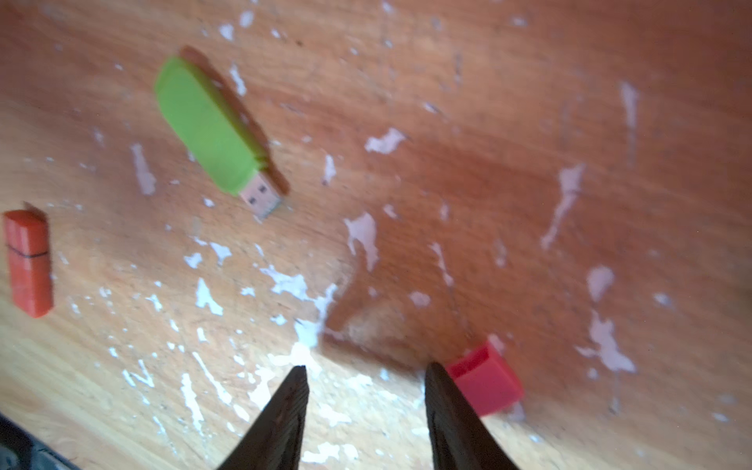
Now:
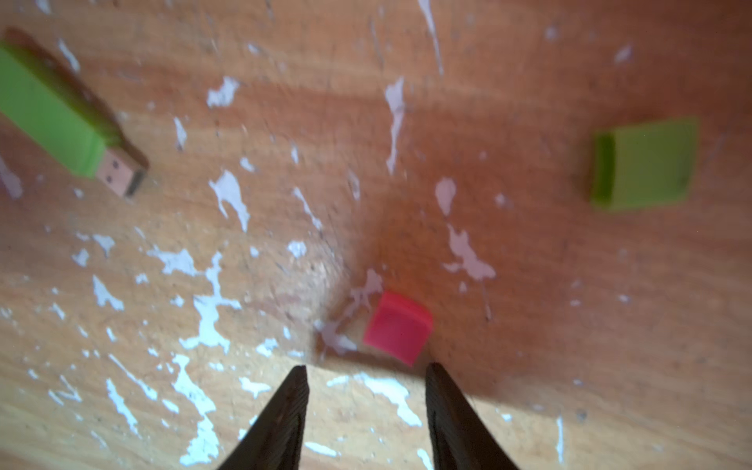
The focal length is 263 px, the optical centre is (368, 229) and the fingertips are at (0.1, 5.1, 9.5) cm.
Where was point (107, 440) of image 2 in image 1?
[167, 428]
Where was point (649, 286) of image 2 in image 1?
out of view
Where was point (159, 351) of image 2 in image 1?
[245, 360]
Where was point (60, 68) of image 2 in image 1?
[226, 90]
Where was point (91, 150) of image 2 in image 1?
[244, 172]
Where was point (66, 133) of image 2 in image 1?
[226, 154]
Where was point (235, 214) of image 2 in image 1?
[364, 254]
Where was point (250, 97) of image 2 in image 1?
[412, 151]
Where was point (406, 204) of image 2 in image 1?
[552, 281]
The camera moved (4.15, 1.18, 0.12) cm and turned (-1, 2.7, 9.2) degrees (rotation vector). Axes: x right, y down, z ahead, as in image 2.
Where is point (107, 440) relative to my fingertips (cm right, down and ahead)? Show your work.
In image 1: (167, 428)
Lens distortion: small
With the camera's turn undone = (167, 428) rotated by (1, -2.7, -9.2) degrees = (185, 459)
Disparity in x = 185 - 107 = 78 px
Pixels from centre = 185 - 368 = -183 px
Depth = (focal length * move right - pixels from centre * move ahead) / disparity = (263 * 4.15 - (-183) * 0.12) / 78 = (1091.45 - (-21.96)) / 78 = 1113.41 / 78 = 14.3 cm
Right of the camera: about -14.2 cm
Down from the camera: about 10.8 cm
Offset = (right, down, depth) - fingertips = (-14.2, 10.8, 14.3) - (0.1, 5.1, 9.5) = (-14.3, 5.7, 4.8) cm
Between the fingers? no
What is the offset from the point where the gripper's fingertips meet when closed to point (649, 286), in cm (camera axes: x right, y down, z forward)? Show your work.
In image 1: out of view, so can't triangulate
Estimated depth: about 7.6 cm
Right of the camera = (x - centre x) * depth / focal length = (649 - 368) * 7.6 / 263 = 8.1 cm
Down from the camera = (y - centre y) * depth / focal length = (286 - 229) * 7.6 / 263 = 1.6 cm
Offset = (right, down, depth) - fingertips = (8.1, 1.6, 7.6) - (0.1, 5.1, 9.5) = (8.0, -3.5, -1.9) cm
Between the fingers? no
